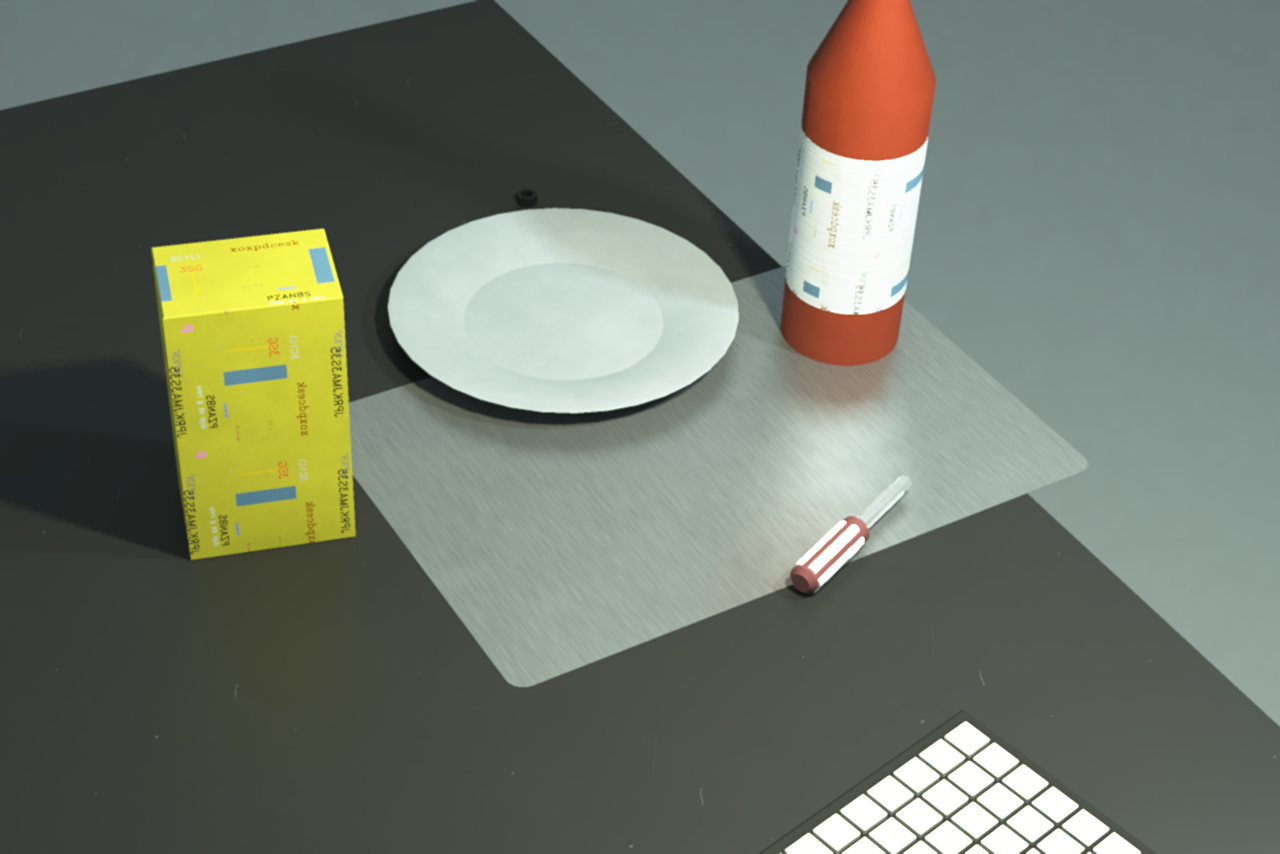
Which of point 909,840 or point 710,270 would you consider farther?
point 710,270

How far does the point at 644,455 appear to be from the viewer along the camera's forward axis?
127.7 cm

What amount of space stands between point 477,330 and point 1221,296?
1.43 m

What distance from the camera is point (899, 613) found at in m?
1.18

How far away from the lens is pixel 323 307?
1.11m

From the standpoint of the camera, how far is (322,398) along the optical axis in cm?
114.3

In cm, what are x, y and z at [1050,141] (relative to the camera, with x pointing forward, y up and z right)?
(280.8, 37.2, 53.4)

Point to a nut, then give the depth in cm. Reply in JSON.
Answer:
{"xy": [526, 197], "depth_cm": 147.7}

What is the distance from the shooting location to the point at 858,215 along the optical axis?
1.28 metres

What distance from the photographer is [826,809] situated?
1.05 m

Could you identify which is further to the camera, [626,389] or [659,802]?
[626,389]

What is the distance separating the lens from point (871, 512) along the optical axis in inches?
48.19

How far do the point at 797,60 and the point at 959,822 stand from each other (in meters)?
2.03

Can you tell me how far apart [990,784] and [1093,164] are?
1.82 m

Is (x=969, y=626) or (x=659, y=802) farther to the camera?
(x=969, y=626)

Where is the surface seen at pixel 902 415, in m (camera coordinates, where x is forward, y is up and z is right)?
(1.317, 0.007, 0.160)

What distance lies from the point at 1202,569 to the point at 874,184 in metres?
1.03

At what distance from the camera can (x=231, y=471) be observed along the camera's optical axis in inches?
45.57

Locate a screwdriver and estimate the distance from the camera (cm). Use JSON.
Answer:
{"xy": [843, 541], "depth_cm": 119.7}
